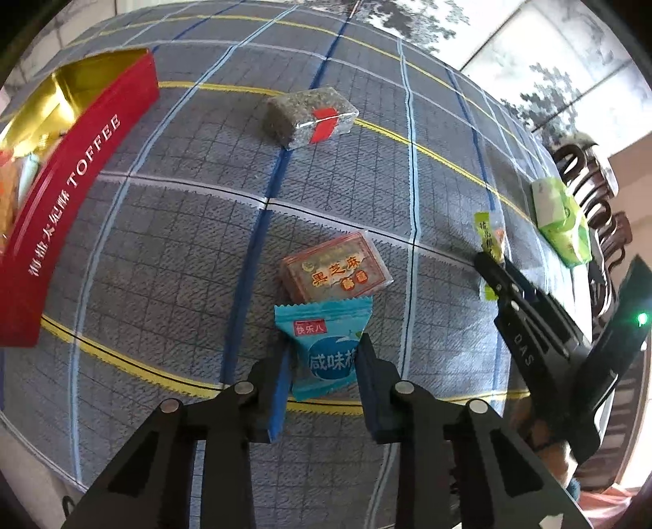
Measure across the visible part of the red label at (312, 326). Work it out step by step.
Actual span ≈ 1.4 cm
Edges: (294, 328), (325, 326)
Span in the image = √((325 - 294)² + (328 - 326)²) = 31 px
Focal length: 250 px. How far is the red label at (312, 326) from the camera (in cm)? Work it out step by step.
Distance from the camera = focal length × actual span / span in the image = 250 × 1.4 / 31 = 11.3 cm
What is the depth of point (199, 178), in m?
0.135
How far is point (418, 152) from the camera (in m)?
0.200
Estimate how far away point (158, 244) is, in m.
0.119
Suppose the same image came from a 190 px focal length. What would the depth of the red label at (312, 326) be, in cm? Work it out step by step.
Distance from the camera = focal length × actual span / span in the image = 190 × 1.4 / 31 = 8.6 cm
